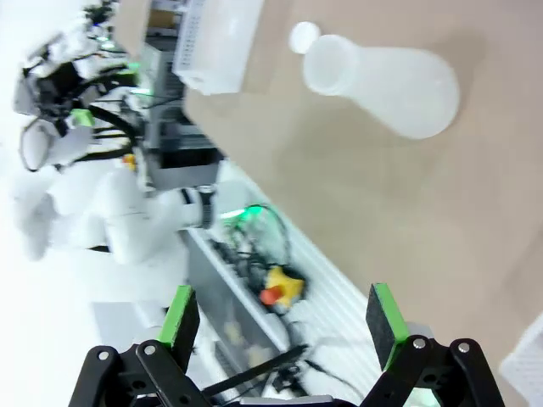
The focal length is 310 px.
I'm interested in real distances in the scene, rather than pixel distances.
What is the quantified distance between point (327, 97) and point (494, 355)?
413 millimetres

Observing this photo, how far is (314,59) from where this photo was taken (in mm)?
220

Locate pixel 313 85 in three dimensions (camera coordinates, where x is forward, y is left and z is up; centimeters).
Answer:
(22.7, -3.1, 9.7)

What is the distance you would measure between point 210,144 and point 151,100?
2.259 feet

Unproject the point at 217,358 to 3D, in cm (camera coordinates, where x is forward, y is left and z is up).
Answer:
(112.1, 22.4, -59.9)

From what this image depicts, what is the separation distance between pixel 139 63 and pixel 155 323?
160.7 cm

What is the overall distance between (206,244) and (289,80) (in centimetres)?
69.6

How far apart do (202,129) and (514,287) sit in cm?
73.3

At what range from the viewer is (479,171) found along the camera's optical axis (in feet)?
0.893

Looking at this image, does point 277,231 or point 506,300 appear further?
point 277,231

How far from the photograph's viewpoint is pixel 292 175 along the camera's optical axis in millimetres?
514

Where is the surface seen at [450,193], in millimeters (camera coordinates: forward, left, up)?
(305, -197, 17)

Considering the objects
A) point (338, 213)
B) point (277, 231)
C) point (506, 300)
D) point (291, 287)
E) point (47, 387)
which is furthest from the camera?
point (47, 387)

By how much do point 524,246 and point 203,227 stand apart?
74.7 cm

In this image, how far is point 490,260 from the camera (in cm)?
27.0

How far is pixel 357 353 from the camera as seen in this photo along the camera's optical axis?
24.52 inches

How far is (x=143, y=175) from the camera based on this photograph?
1769mm

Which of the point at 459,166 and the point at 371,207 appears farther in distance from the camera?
the point at 371,207

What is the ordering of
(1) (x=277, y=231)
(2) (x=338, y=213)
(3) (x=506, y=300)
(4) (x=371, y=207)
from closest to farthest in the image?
(3) (x=506, y=300) → (4) (x=371, y=207) → (2) (x=338, y=213) → (1) (x=277, y=231)

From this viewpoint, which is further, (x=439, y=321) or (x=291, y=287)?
(x=291, y=287)

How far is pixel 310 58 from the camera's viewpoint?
222mm

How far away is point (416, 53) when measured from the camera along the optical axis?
0.250 metres

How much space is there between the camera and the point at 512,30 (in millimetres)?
206
